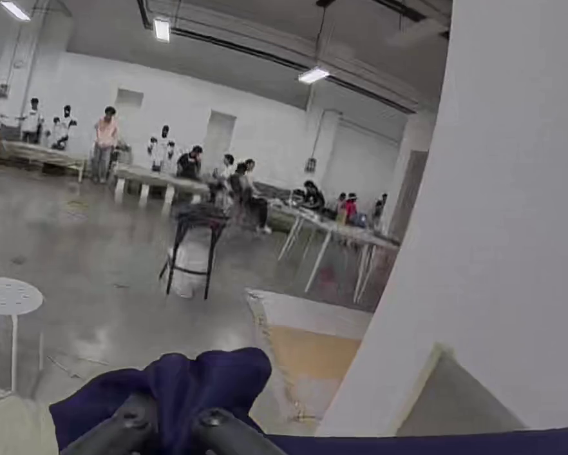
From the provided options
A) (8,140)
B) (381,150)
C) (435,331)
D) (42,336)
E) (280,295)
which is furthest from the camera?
(381,150)

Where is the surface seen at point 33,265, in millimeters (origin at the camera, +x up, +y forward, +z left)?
(-298, 2384, 1936)

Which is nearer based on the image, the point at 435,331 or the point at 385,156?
the point at 435,331

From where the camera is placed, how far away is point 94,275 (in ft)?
8.730

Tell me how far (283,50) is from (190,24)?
1.994m

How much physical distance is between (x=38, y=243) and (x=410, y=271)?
3096 mm

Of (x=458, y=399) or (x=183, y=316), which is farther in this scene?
(x=183, y=316)

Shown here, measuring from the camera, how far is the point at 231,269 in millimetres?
4090

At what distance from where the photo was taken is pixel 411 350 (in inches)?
46.18

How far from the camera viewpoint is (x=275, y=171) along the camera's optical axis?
706.7 centimetres

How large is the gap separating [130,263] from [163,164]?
3.596 metres

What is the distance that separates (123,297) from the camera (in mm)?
2499

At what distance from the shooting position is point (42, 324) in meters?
1.737

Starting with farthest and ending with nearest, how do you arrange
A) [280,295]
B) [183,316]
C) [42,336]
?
[280,295], [183,316], [42,336]

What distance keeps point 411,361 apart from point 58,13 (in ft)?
26.112

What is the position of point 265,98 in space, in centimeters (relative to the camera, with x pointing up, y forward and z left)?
(251.6, 699.5, 28.0)

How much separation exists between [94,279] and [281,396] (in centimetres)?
170.8

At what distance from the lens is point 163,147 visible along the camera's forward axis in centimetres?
636.6

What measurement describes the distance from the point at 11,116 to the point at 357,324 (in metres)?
6.778

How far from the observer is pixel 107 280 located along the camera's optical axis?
8.688 ft

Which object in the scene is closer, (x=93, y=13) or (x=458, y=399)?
(x=458, y=399)

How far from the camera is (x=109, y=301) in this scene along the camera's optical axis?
2328 millimetres

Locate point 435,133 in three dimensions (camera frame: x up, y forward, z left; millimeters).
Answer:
(350, 1329, -592)
